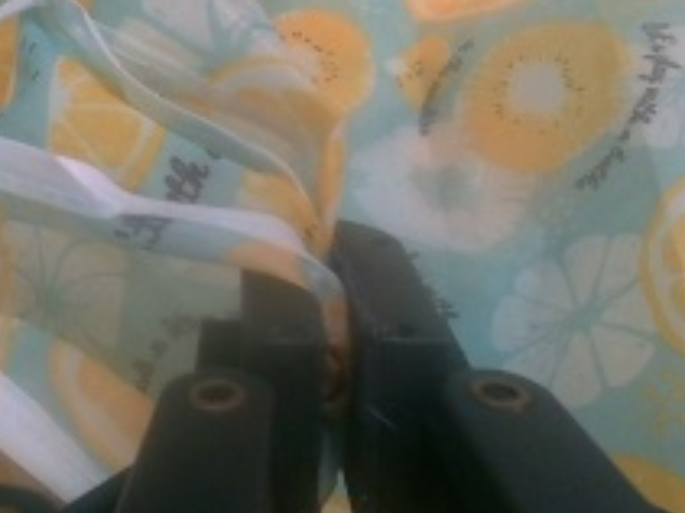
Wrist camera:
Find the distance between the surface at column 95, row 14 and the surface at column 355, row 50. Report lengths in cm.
~8.4 cm
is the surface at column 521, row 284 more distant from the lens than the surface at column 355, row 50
no
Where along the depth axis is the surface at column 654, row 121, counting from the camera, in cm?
~17.5 cm
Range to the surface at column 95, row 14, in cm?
~17.3 cm
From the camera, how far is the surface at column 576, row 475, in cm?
~6.2 cm
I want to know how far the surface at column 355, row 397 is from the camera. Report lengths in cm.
~8.3 cm
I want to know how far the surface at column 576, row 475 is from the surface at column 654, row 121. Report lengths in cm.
~13.5 cm
